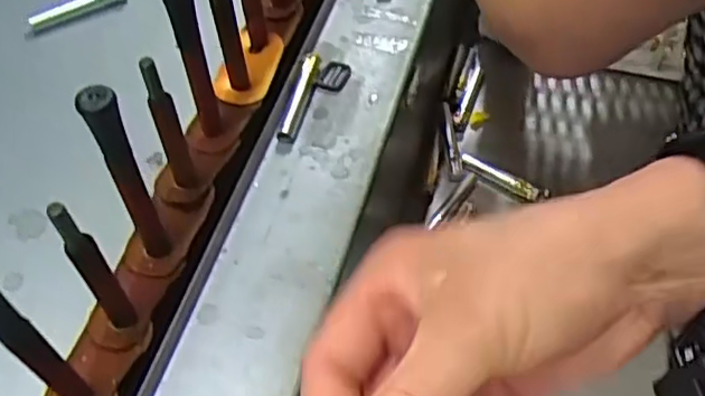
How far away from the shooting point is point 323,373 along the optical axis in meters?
0.248

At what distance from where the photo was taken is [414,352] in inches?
8.66

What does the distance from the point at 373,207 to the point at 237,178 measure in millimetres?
192

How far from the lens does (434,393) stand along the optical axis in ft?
0.699

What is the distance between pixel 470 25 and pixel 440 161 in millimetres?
200

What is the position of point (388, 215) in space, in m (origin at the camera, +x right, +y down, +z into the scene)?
(0.036, 0.017, 0.729)

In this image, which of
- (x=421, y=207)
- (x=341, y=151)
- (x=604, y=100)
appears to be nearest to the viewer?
(x=341, y=151)

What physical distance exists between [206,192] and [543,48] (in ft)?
0.846

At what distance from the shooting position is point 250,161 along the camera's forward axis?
1.900 feet

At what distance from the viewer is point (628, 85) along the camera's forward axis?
2.765 ft

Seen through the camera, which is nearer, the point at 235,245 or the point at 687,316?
the point at 687,316

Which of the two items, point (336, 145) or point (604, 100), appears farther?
point (604, 100)

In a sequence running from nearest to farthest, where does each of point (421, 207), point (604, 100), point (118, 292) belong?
point (118, 292), point (421, 207), point (604, 100)

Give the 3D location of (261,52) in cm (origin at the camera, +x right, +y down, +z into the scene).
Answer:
(-7.7, -12.3, 62.4)

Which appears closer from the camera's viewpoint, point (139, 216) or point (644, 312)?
point (644, 312)

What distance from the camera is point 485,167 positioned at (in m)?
0.772

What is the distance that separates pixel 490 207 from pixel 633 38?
327 mm

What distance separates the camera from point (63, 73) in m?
0.765

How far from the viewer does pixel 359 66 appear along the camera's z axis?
0.641 m

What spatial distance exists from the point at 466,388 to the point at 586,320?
0.045m

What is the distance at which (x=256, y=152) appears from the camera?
1.913 ft

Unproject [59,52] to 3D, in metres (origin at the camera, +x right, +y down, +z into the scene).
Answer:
(-0.296, -0.148, 0.748)

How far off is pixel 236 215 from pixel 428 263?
330mm
